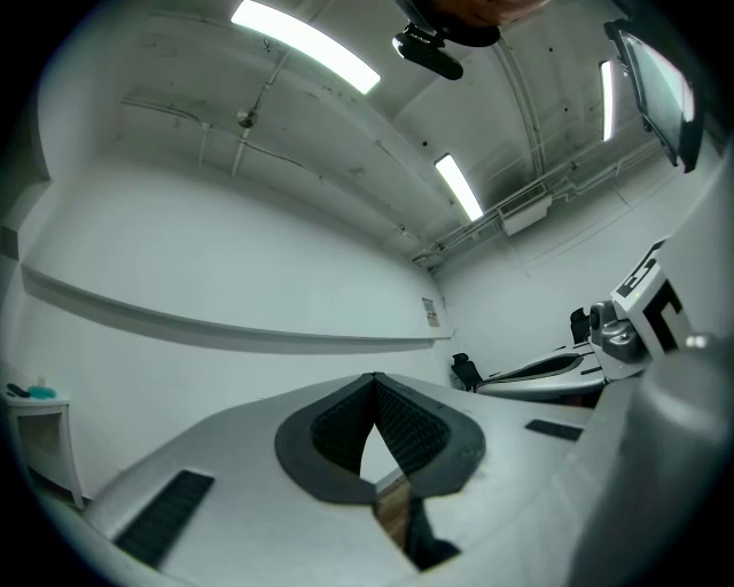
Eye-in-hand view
Operator: Which is nearer to the camera, would you say: point (377, 323) or point (487, 295)? Answer in a sentence.
Robot: Point (377, 323) and point (487, 295) differ in depth, and the closer of them is point (377, 323).
Operator: Estimate depth: point (268, 299). Answer in m. Tell me briefly.
Robot: The image puts point (268, 299) at a depth of 1.15 metres.
Operator: Which is closer to the camera if you compare point (493, 250) and point (296, 325)? Answer in a sentence.
Robot: Of point (493, 250) and point (296, 325), the lower depth value goes to point (296, 325).
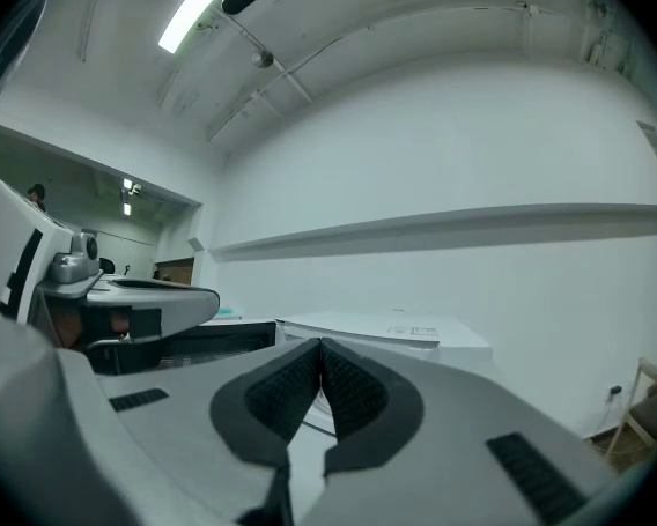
Operator: Which is nearer to the camera, would you say: point (197, 280) or point (438, 152)? Answer in a sentence.
Robot: Point (197, 280) and point (438, 152) differ in depth, and the closer of them is point (438, 152).
Operator: Estimate depth: point (191, 258). Answer in m. Tell me briefly.
Robot: The image puts point (191, 258) at a depth of 2.21 metres.
Operator: Which is closer to the camera if you compare point (479, 267) and point (334, 138)? Answer in a sentence.
Robot: Of point (479, 267) and point (334, 138), the lower depth value goes to point (479, 267).
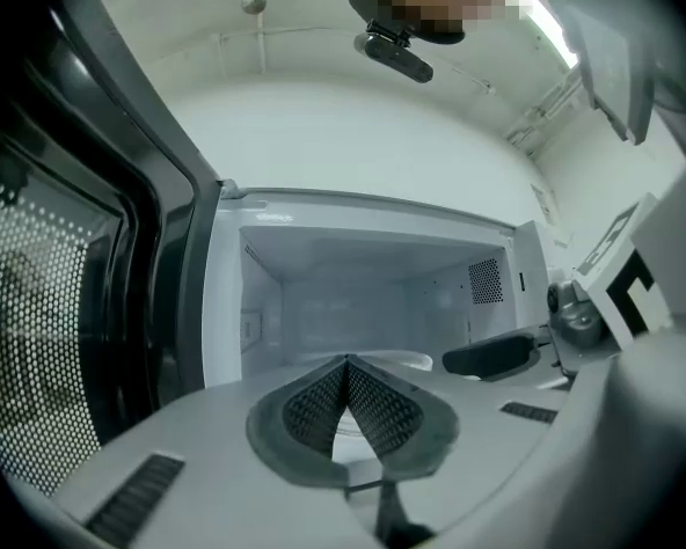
Operator: Which is nearer to the camera, would you say: point (437, 175) or point (308, 322)? Answer in a sentence.
Robot: Point (437, 175) and point (308, 322) differ in depth, and the closer of them is point (308, 322).
Operator: Estimate depth: point (279, 233). Answer in m. Tell me briefly.
Robot: The image puts point (279, 233) at a depth of 0.12 metres.
Operator: Which is closer to the camera if you compare point (277, 235) and point (452, 140)? Answer in a sentence.
Robot: Of point (277, 235) and point (452, 140), the lower depth value goes to point (277, 235).
